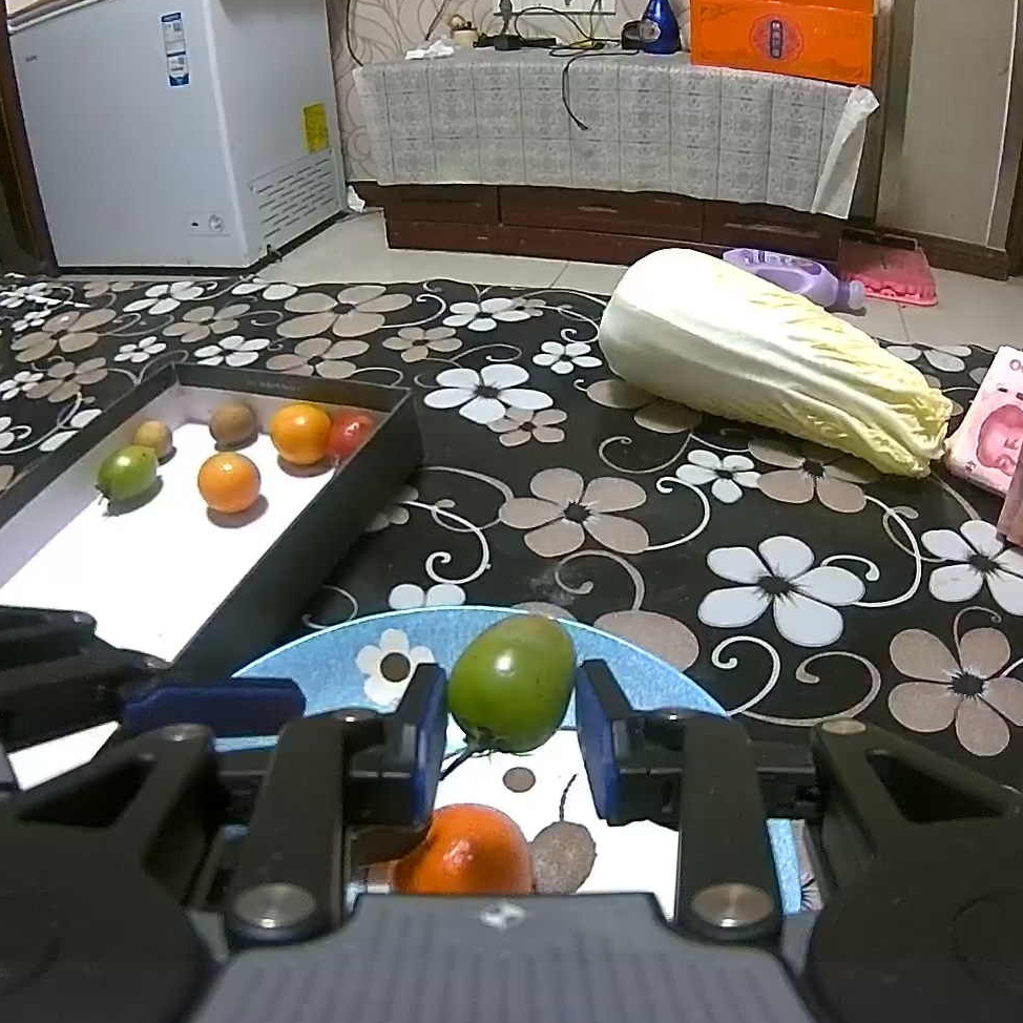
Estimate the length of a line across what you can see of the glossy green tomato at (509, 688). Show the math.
Physical size ~ 2.6 cm
Endpoints: (502, 751), (519, 614)
Apparent size = sqrt((519 - 502)**2 + (751 - 614)**2) = 138 px
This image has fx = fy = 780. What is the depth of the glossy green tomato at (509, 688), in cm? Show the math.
Depth = focal length * physical size / apparent size = 780 * 2.6 / 138 = 14.7 cm
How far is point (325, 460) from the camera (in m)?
0.416
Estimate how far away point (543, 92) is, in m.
1.621
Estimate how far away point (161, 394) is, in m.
0.443
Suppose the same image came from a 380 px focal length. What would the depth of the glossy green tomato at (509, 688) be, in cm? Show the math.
Depth = focal length * physical size / apparent size = 380 * 2.6 / 138 = 7.2 cm
